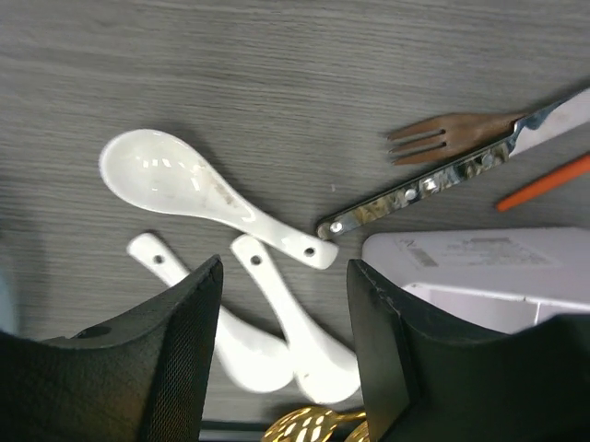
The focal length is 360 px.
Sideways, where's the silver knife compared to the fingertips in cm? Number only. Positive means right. 15.4
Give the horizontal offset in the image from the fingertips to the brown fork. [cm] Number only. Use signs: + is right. 8.6
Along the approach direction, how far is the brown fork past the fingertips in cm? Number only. 8.4
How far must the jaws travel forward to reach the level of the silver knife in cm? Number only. 9.0
